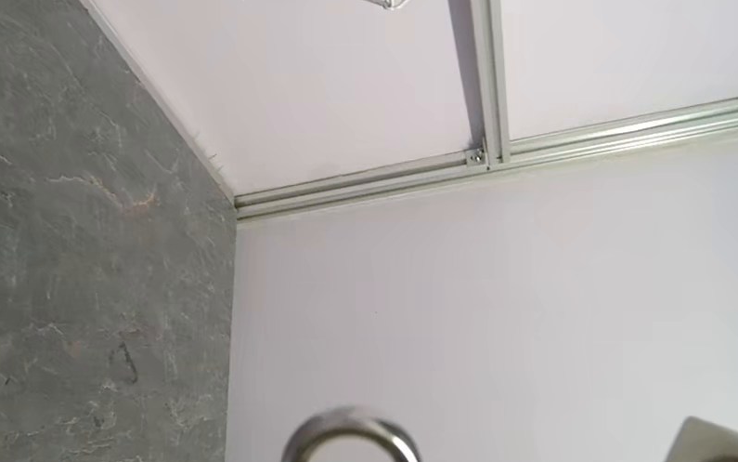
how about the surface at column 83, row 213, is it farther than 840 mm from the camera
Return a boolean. false
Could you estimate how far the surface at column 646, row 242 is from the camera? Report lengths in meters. 0.822 m.
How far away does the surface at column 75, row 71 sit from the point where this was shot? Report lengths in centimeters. It's roughly 56.8 cm from the lens.
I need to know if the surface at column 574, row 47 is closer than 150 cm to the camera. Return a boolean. true
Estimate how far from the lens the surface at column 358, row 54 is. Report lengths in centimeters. I'd say 74.4 cm.
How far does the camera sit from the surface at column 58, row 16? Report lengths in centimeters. Depth: 55.7 cm.
